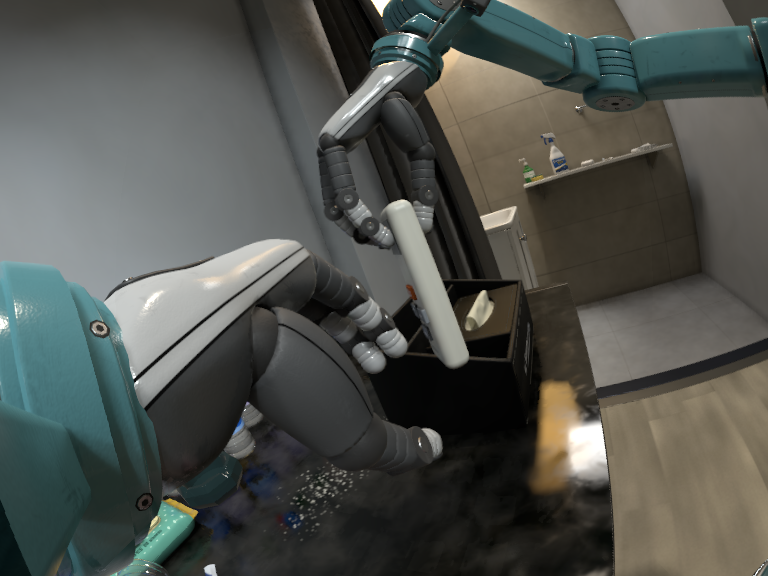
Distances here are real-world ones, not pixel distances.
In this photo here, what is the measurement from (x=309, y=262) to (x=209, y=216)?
67.5 centimetres

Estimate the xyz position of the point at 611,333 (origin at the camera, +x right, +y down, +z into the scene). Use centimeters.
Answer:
(132.7, 26.5, 168.0)

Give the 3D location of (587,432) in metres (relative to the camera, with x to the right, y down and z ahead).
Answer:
(0.204, 0.145, 0.279)

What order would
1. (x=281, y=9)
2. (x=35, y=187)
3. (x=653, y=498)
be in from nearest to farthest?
(x=35, y=187) < (x=653, y=498) < (x=281, y=9)

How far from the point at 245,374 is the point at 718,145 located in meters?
2.19

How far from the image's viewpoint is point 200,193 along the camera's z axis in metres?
0.67

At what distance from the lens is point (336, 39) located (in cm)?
106.1

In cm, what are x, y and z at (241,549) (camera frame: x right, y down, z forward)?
(-15.4, 28.3, 27.1)

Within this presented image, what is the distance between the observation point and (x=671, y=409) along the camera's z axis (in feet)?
3.12

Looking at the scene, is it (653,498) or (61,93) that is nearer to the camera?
(61,93)

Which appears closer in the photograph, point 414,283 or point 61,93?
point 414,283

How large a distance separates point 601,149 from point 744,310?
1.36 m

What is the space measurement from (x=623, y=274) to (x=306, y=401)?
257.5cm

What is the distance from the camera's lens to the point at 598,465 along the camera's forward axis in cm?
23.4

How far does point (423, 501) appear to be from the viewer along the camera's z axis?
0.28m

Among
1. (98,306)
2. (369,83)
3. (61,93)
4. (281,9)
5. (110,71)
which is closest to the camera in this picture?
(98,306)

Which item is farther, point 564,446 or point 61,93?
point 61,93

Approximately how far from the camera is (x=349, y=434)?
0.299ft

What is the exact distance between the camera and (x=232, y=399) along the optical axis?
6.6 centimetres

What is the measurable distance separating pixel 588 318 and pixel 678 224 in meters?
0.97

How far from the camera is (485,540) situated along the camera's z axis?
21.5cm

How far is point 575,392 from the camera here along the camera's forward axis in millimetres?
347

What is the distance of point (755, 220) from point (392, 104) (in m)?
1.93
